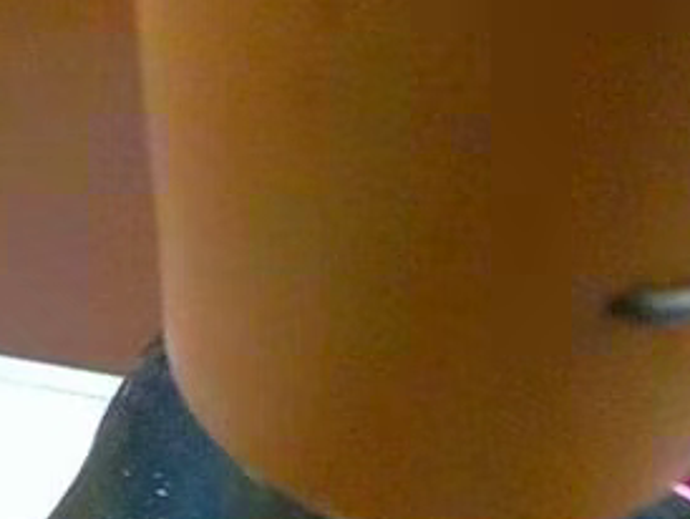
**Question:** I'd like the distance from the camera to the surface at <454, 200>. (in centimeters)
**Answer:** The depth is 4.9 centimeters.

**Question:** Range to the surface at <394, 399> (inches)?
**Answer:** That's 2.3 inches.

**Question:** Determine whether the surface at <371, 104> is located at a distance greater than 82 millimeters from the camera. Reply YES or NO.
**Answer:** NO

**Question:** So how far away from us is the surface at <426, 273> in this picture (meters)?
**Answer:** Roughly 0.052 meters from the viewpoint.

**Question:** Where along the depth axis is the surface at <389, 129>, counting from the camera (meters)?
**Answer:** It's roughly 0.048 meters from the lens.

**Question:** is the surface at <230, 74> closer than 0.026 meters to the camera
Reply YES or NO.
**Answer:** NO

